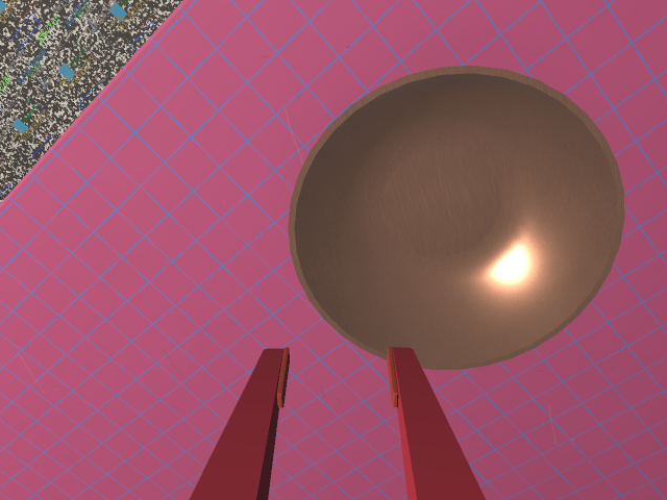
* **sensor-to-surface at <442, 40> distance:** 25.9 centimetres
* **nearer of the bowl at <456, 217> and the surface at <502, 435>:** The bowl at <456, 217>
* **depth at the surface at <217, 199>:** 30.1 centimetres
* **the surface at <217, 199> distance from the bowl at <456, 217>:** 12.9 centimetres
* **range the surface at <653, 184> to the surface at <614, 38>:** 7.8 centimetres
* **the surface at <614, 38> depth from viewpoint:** 25.4 centimetres
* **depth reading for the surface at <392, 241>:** 30.0 centimetres
